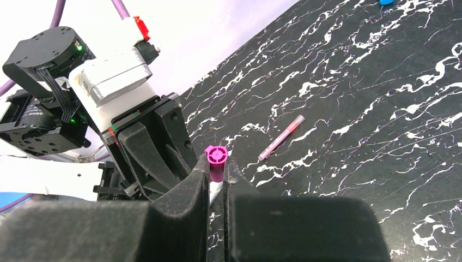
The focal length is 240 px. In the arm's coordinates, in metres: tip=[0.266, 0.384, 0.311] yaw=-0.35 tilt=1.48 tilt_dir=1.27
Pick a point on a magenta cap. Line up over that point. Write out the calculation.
Magenta cap: at (216, 152)
Spot straight below the gripper: (314, 237)
Offset right in the image ≈ 0.006 m (measured in the arm's xy plane; from this camera angle, the point appears left of the landing spot)
Offset up in the image ≈ -0.002 m
Image right, in the arm's axes = (cos(yaw), sin(yaw)) = (cos(-0.35), sin(-0.35)) = (0.939, -0.343)
Image up, in the arm's axes = (-sin(yaw), cos(yaw)) = (0.343, 0.939)
Move = offset right * image right + offset up * image up = 0.006 * (0.939, -0.343) + (-0.002) * (0.343, 0.939) = (0.005, -0.004) m
Goal = tip + move = (0.266, 0.384) + (0.005, -0.004) = (0.271, 0.380) m
Length of the move = sqrt(0.005^2 + (-0.004)^2) = 0.006 m
Lined up already (within 0.02 m)? 0.006 < 0.02, so yes
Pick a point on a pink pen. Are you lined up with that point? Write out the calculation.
Pink pen: at (301, 118)
Spot straight below the gripper: (314, 237)
Offset right in the image ≈ 0.021 m (measured in the arm's xy plane; from this camera angle, the point appears left of the landing spot)
Offset up in the image ≈ 0.212 m
Image right, in the arm's axes = (cos(yaw), sin(yaw)) = (cos(-0.35), sin(-0.35)) = (0.939, -0.343)
Image up, in the arm's axes = (-sin(yaw), cos(yaw)) = (0.343, 0.939)
Move = offset right * image right + offset up * image up = 0.021 * (0.939, -0.343) + 0.212 * (0.343, 0.939) = (0.092, 0.192) m
Goal = tip + move = (0.266, 0.384) + (0.092, 0.192) = (0.358, 0.576) m
Length of the move = sqrt(0.092^2 + 0.192^2) = 0.213 m
Lined up (within 0.02 m)? 0.213 >= 0.02, so no
